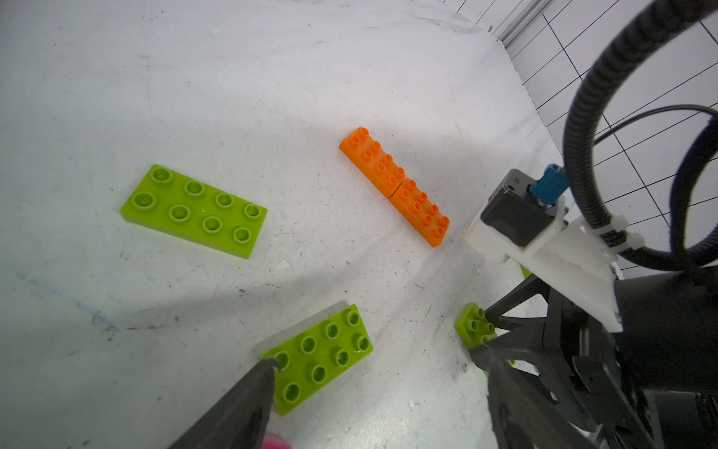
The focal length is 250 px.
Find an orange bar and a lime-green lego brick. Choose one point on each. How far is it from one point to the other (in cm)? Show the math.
Orange bar: pixel (360, 147), depth ≈ 23.1 cm
Lime-green lego brick: pixel (173, 204), depth ≈ 13.6 cm
Difference in the image plane ≈ 11.4 cm
Depth difference = 23.1 - 13.6 = 9.5 cm
Straight-line distance = √(difference in the image plane² + depth difference²) = √(11.4² + 9.5²) = 14.8 cm
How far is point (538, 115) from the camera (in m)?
0.605
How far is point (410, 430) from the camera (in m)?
0.171
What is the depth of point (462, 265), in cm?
26.1
